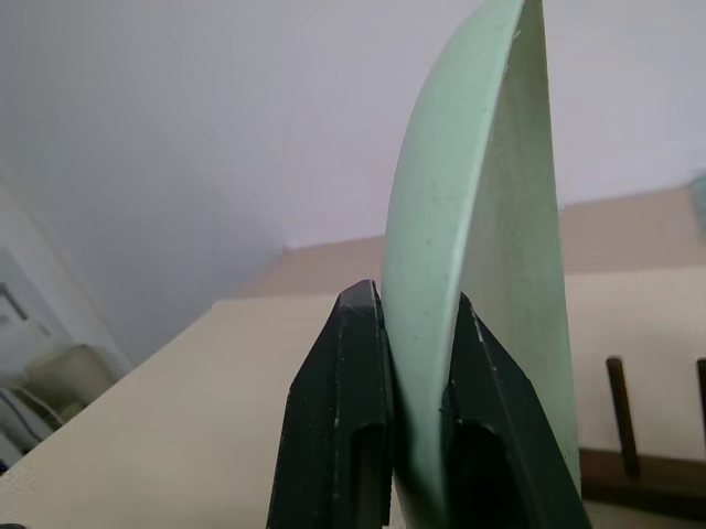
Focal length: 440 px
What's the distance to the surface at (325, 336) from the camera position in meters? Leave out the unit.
0.070
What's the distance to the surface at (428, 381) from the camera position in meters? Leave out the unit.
0.062
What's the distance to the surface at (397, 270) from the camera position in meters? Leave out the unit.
0.068
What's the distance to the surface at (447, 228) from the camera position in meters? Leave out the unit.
0.061
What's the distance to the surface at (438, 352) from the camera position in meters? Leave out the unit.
0.061
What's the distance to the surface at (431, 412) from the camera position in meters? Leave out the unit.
0.061
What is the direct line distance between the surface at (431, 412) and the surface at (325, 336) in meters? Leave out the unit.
0.020
